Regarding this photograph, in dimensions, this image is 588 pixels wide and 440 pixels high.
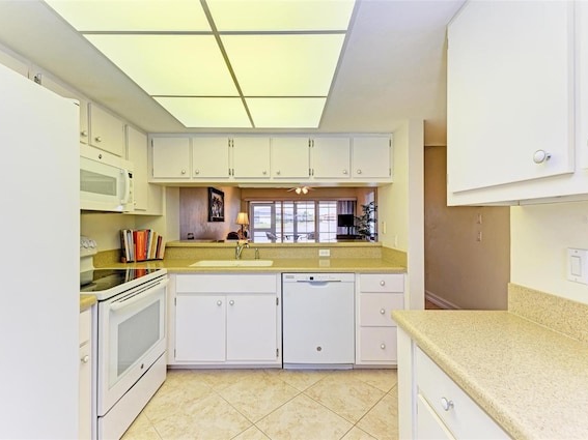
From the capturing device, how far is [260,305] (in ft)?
7.59

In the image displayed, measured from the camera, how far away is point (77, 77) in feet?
5.21

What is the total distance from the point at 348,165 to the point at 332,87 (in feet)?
3.18

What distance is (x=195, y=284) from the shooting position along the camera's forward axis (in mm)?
2291

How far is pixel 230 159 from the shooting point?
8.50 feet

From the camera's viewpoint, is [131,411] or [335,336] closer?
[131,411]

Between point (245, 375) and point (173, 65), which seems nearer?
point (173, 65)

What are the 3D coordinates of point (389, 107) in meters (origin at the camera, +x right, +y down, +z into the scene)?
(0.68, -0.81, 2.05)

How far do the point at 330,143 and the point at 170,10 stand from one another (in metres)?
1.71

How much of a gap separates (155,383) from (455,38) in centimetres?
265

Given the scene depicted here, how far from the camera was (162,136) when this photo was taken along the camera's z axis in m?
2.58

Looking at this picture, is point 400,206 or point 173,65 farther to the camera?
point 400,206

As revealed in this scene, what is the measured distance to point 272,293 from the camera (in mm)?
2314

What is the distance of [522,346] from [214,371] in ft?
7.12

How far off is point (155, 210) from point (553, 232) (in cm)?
282

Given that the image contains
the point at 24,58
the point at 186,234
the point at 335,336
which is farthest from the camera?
the point at 186,234

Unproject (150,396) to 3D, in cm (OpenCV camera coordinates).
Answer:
(-100, 123, 195)

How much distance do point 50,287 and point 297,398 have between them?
1704 millimetres

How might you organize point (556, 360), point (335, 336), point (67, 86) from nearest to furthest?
point (556, 360)
point (67, 86)
point (335, 336)

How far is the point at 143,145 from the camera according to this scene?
250 cm

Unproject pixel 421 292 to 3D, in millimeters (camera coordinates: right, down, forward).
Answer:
(1031, 589, 2326)

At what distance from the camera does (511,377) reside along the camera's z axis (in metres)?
0.72

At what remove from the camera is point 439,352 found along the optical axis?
0.86 metres
